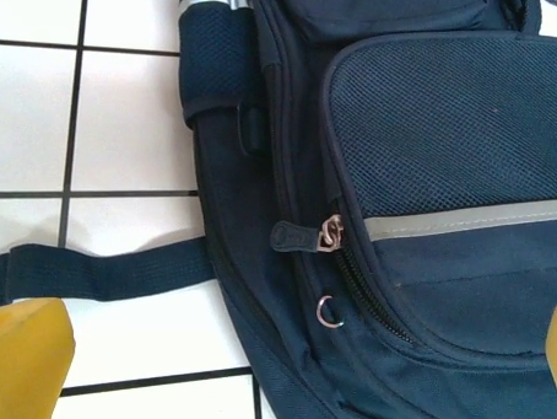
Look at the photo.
How far ahead, along the approach direction, is the loose strap from the gripper fingers?

0.126 m

How far sideways must you move the gripper to be aligned with the loose strap?

0.109 m to the left

